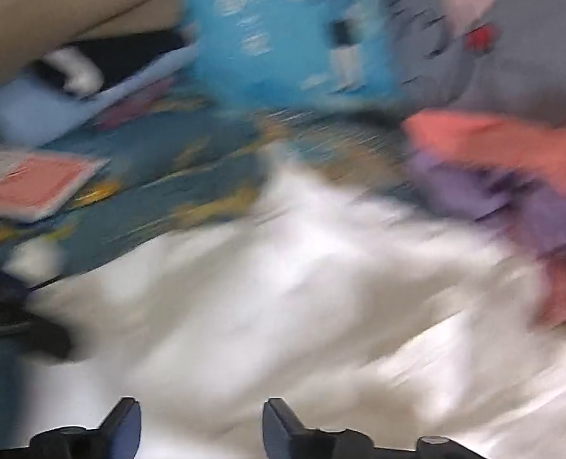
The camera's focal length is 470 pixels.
what depth is the point at (308, 270) at
No need to be exact. Approx. 35 centimeters
what depth is the point at (18, 225) at
No need to be exact. Approx. 39 centimeters
what depth is the point at (89, 200) at
No need to be exact. Approx. 46 centimeters
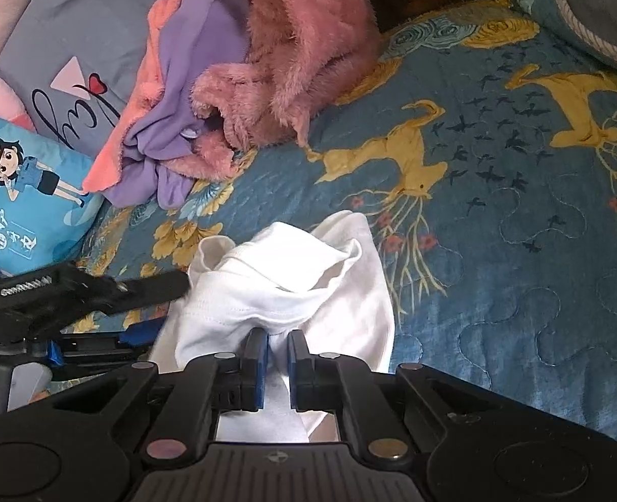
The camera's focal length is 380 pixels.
what depth is the point at (556, 167) at
No need to be exact. Approx. 18 centimeters
what depth is the point at (273, 17) at
No need to be exact. Approx. 30 centimeters
what depth is the point at (248, 33) at
No need to be exact. Approx. 34 centimeters
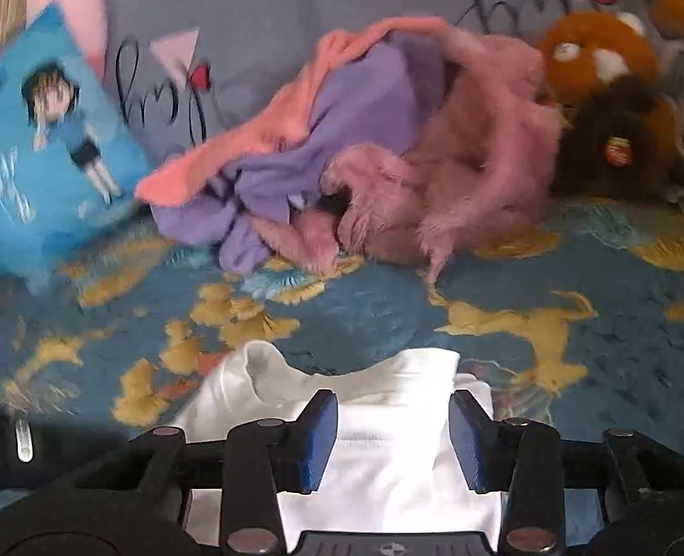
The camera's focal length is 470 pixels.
what depth is the point at (400, 552) at
No need to be exact. Approx. 5 centimeters
what depth is the point at (152, 505) at
No need to be exact. Approx. 6 centimeters
what depth is the point at (127, 407) at
No need to be exact. Approx. 28 centimeters
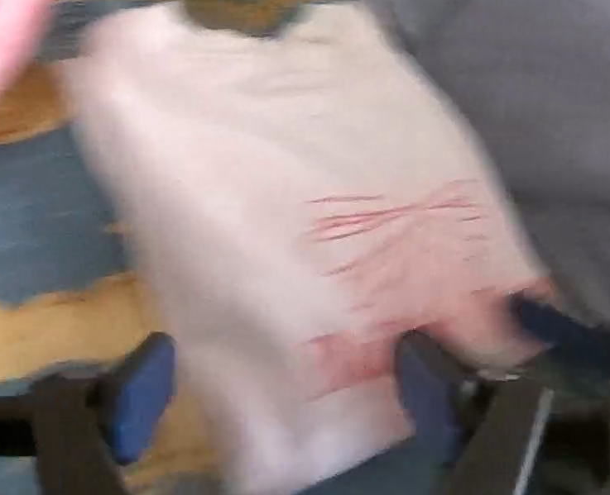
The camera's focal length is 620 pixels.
what depth is the point at (497, 416) at
No need to be exact. Approx. 8 centimeters
what depth is the point at (104, 285) at
No need to be exact. Approx. 20 centimeters
what depth is the point at (465, 211) at
No need to be exact. Approx. 26 centimeters
